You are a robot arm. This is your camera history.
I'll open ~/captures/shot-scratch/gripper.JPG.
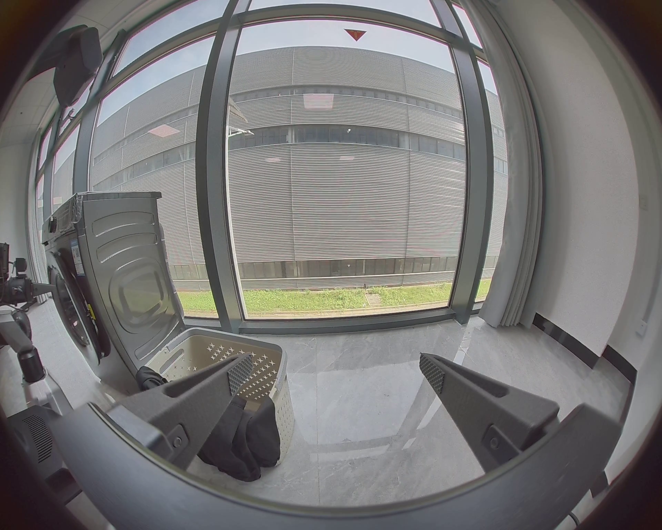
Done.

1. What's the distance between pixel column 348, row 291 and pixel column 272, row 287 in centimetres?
44.5 centimetres.
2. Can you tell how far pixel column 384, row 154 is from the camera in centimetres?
83.3 centimetres.
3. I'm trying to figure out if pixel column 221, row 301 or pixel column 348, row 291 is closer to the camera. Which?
Pixel column 221, row 301.
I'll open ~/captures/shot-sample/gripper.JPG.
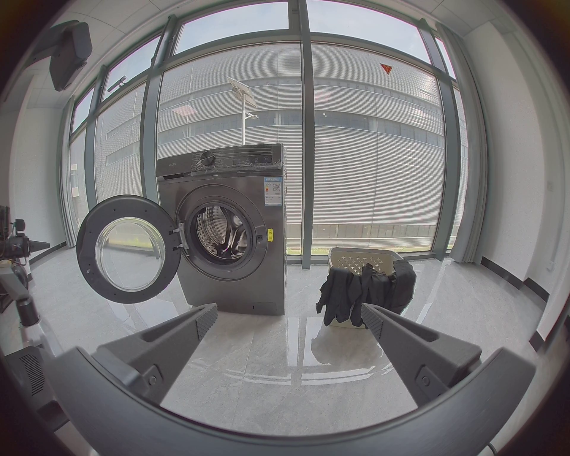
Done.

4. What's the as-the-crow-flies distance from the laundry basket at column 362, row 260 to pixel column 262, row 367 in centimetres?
71.8 centimetres.
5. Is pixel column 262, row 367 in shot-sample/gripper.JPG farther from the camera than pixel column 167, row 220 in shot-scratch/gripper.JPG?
No.
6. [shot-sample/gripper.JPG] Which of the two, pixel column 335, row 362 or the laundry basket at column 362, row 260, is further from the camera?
The laundry basket at column 362, row 260.
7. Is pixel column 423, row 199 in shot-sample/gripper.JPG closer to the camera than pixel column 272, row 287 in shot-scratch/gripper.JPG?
No.
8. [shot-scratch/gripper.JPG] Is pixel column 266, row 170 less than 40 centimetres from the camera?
No.
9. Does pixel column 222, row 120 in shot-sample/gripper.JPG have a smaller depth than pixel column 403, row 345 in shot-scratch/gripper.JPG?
No.
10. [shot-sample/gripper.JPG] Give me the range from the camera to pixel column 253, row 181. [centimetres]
56.2 centimetres.
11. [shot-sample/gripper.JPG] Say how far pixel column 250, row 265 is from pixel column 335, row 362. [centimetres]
56.6 centimetres.
